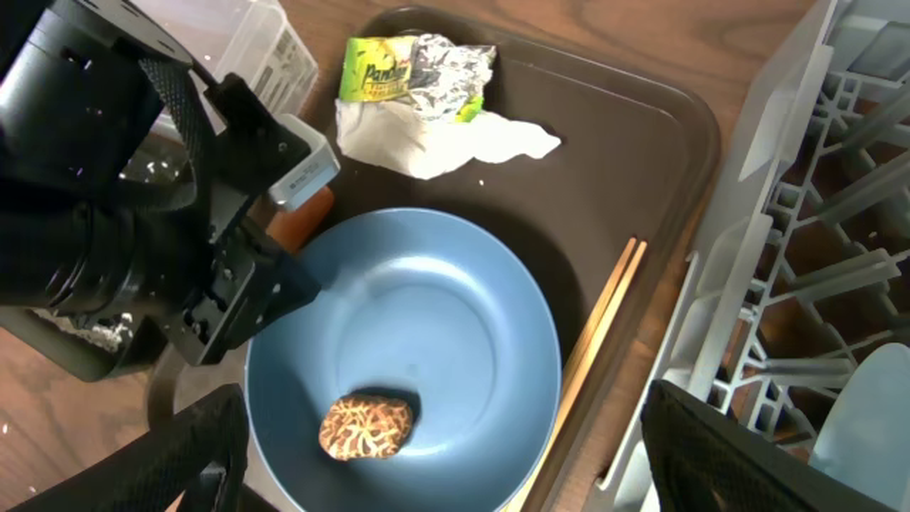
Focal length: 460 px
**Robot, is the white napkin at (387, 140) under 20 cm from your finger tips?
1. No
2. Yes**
1. No

